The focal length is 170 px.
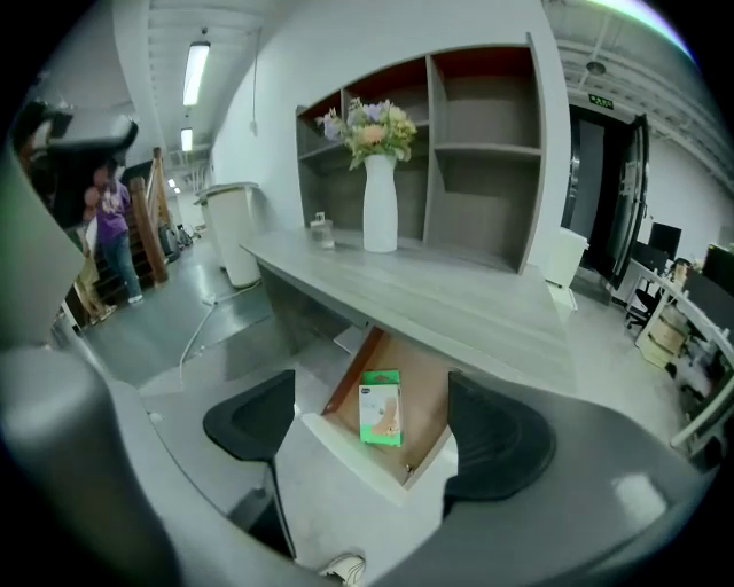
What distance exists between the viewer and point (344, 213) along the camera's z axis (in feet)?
2.452

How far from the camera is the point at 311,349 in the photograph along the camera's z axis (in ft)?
3.460

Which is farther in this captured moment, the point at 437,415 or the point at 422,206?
the point at 422,206

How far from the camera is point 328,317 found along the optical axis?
90.5cm

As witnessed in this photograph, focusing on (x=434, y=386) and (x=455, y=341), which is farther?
(x=434, y=386)

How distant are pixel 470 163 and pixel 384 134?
0.266m

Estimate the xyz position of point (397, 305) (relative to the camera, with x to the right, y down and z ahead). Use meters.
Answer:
(0.041, 0.021, 0.246)

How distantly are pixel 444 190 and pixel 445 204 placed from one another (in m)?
0.042

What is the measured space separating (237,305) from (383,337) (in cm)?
108.6

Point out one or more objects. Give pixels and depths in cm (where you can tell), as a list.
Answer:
- small glass jar [321,231]
- white vase [380,206]: 39.0 cm

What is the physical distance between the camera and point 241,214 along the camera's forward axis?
3.273 feet

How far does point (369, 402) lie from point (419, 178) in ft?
2.059

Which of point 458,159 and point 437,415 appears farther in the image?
point 458,159

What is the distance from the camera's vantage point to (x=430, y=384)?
265 millimetres

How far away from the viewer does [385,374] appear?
297 millimetres

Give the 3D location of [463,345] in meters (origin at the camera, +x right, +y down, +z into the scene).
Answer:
(0.109, 0.063, 0.178)

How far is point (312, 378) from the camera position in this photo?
0.884 m

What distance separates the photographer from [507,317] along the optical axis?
0.214 metres
